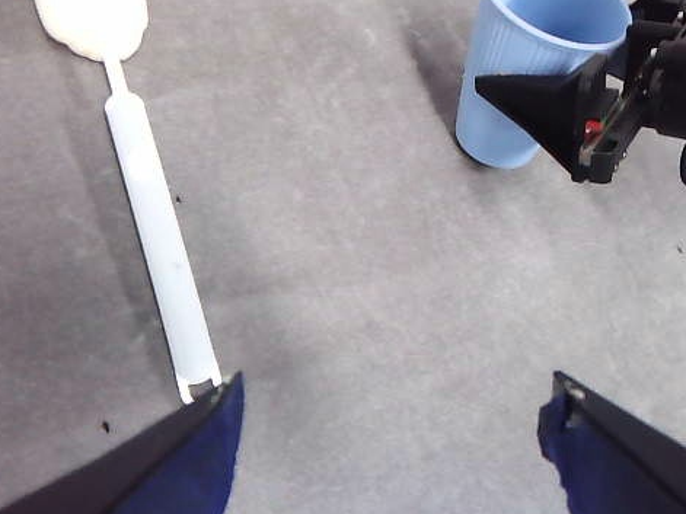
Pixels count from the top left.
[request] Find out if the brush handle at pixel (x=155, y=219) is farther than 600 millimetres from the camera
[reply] no
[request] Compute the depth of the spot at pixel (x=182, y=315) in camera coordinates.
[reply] 31.8 centimetres
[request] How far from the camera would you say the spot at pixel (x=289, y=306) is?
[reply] 34.6 centimetres
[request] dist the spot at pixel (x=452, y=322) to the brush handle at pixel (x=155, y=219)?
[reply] 16.8 centimetres
